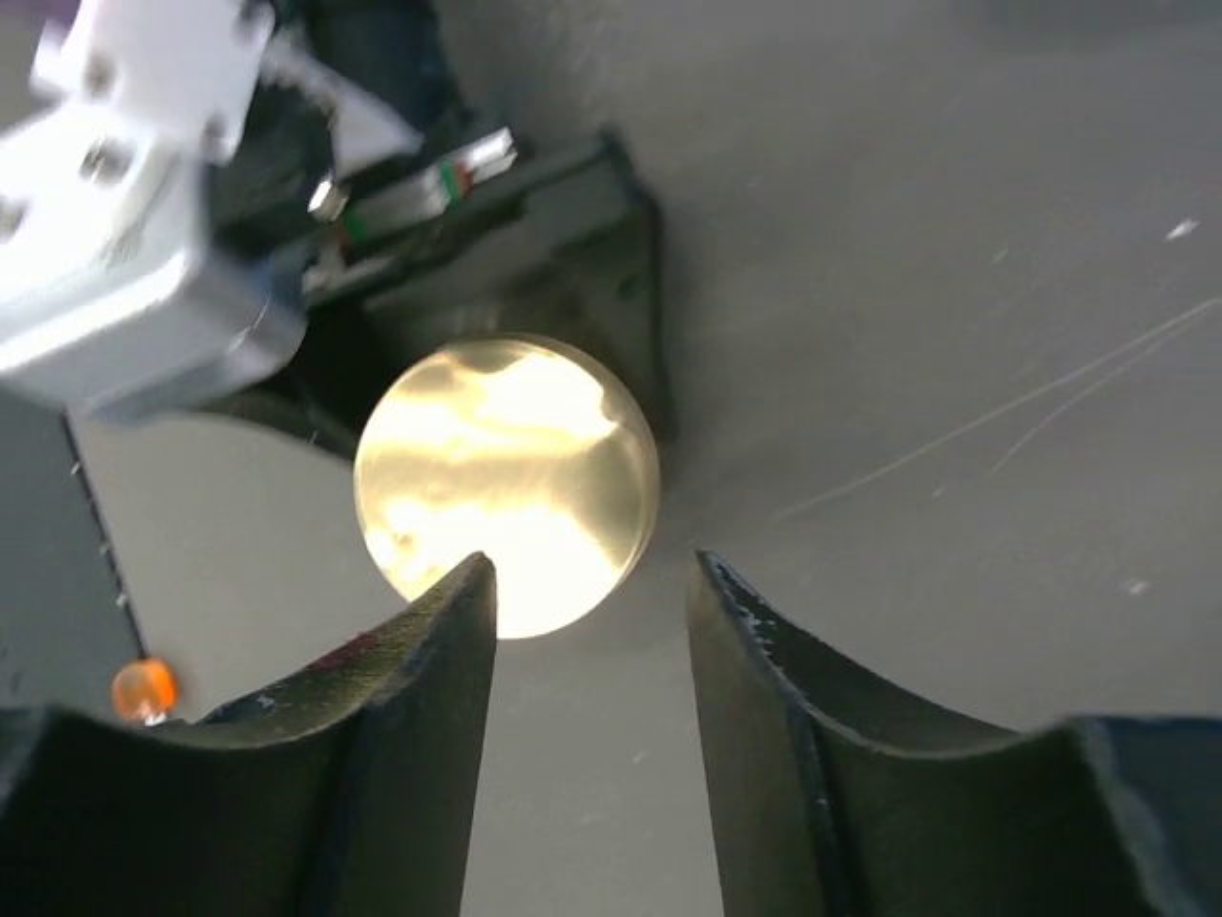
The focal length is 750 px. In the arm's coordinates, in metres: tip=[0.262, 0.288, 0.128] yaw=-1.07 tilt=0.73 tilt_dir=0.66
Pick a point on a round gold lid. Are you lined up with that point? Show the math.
Round gold lid: at (506, 449)
Spot straight below the gripper: (621, 511)
Offset right in the image ≈ -0.030 m
Offset up in the image ≈ 0.015 m
Image right, in the arm's axes = (cos(yaw), sin(yaw)) = (cos(-1.07), sin(-1.07)) = (0.480, -0.877)
Image up, in the arm's axes = (-sin(yaw), cos(yaw)) = (0.877, 0.480)
Move = offset right · image right + offset up · image up = -0.030 · (0.480, -0.877) + 0.015 · (0.877, 0.480) = (-0.001, 0.034) m
New position = tip + move = (0.262, 0.288) + (-0.001, 0.034) = (0.261, 0.322) m
Distance to move = √((-0.001)² + 0.034²) = 0.034 m
Lined up (within 0.02 m)? 0.034 ≥ 0.02, so no
